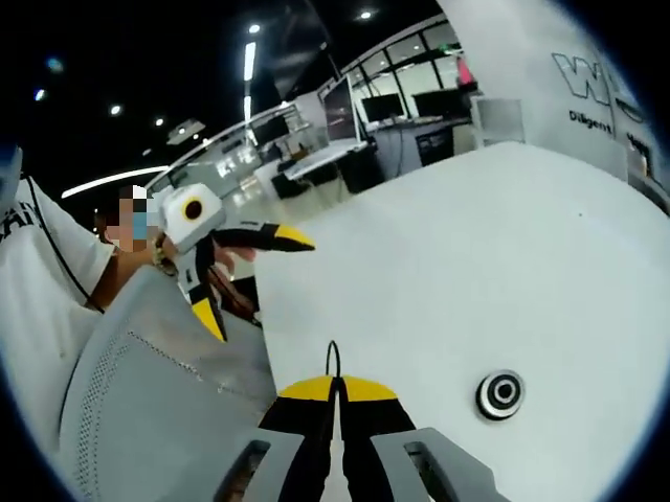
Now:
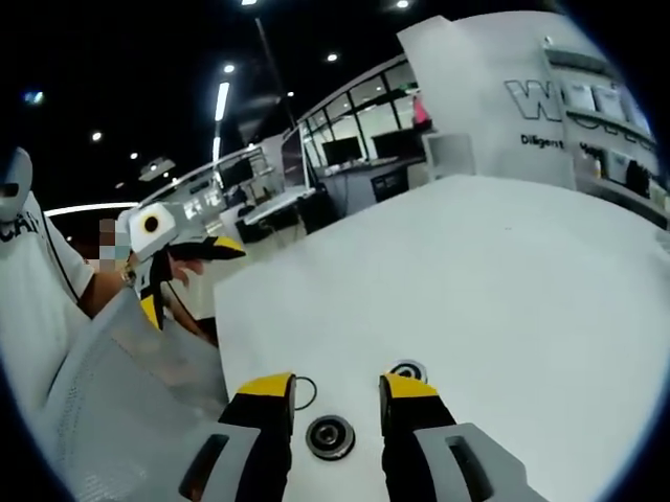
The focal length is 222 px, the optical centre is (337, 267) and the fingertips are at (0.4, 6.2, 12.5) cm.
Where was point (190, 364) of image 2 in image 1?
[229, 342]
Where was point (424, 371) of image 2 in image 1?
[523, 385]
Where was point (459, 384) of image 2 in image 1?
[544, 391]
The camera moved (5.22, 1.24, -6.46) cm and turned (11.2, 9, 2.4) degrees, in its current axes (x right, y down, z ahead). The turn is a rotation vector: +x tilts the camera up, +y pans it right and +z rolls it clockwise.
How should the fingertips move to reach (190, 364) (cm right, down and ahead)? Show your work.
Same point in image 1: (229, 342)
Lens distortion: too large to triangulate
Depth by eye ≈ 24.2 cm
Right of the camera ≈ -21.0 cm
Down from the camera ≈ 13.7 cm
From the fingertips = (right, down, depth) − fingertips = (-21.0, 13.7, 24.2) − (0.4, 6.2, 12.5) = (-21.4, 7.5, 11.7) cm
Between the fingers? no
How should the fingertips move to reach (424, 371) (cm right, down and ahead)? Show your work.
Same point in image 1: (523, 385)
Lens distortion: too large to triangulate
Depth by eye ≈ 17.6 cm
Right of the camera ≈ 8.0 cm
Down from the camera ≈ 9.5 cm
From the fingertips = (right, down, depth) − fingertips = (8.0, 9.5, 17.6) − (0.4, 6.2, 12.5) = (7.6, 3.3, 5.1) cm
Between the fingers? no
